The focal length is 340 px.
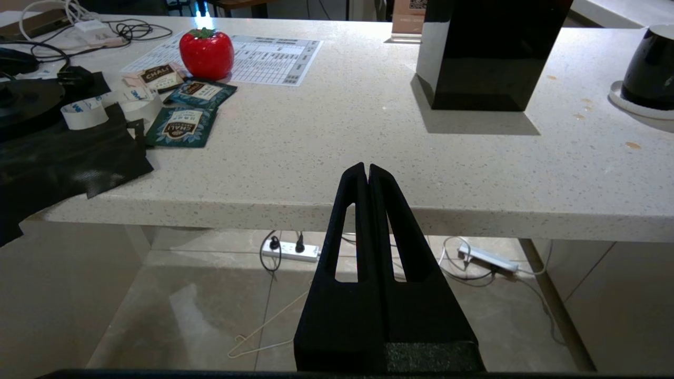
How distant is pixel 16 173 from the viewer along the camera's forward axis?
339mm

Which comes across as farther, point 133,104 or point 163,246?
point 163,246

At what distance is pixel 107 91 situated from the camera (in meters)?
0.494

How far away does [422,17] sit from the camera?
0.682 metres

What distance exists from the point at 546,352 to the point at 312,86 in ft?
3.817

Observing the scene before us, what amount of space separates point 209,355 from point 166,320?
223 mm

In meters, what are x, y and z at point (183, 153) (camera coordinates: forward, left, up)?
(0.384, 0.176, 0.044)

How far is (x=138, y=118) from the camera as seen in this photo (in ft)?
1.408

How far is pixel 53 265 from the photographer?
983 mm

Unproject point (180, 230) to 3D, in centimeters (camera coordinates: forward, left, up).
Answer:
(149.9, 70.1, -17.3)

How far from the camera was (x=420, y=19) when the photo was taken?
68.5cm

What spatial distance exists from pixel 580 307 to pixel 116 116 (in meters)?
1.361

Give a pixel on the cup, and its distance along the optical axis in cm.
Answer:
(650,68), 44.9 cm

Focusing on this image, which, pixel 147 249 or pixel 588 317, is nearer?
pixel 588 317

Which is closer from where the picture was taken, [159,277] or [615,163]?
[615,163]

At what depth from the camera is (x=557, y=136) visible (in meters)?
0.434

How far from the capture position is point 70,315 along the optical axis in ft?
3.436

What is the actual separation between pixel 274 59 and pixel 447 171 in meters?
0.406
